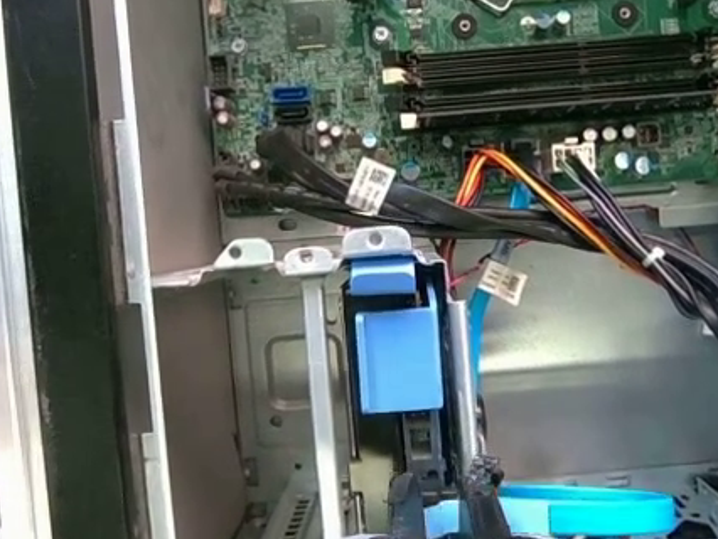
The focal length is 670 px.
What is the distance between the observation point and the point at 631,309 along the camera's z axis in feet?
1.06

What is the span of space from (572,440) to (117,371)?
0.24 m

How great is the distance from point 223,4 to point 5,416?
230 mm

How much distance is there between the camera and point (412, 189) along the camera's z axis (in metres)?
0.24

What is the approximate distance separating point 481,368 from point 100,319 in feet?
0.70

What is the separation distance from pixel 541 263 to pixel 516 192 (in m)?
0.07

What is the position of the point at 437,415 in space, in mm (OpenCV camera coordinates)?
(21, 39, 178)

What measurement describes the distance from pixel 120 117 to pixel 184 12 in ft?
0.47

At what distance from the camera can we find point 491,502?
14.4 cm

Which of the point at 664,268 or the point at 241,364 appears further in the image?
the point at 241,364

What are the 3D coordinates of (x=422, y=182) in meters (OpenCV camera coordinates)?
(0.030, -0.041, 0.308)

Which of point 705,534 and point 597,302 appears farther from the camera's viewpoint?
point 597,302

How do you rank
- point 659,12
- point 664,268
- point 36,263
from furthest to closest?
point 659,12 → point 664,268 → point 36,263

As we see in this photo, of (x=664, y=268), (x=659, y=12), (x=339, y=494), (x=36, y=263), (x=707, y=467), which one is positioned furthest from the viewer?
(x=707, y=467)

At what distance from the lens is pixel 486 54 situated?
11.69 inches

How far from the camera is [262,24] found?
0.31 m

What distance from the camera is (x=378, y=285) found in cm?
16.9

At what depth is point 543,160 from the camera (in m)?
0.29

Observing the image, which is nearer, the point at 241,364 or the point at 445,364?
the point at 445,364

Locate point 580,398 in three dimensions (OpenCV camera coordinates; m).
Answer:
(0.111, 0.064, 0.328)

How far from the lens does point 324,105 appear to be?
309mm

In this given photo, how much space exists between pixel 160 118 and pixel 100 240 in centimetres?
9.5

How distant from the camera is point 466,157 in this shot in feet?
0.94
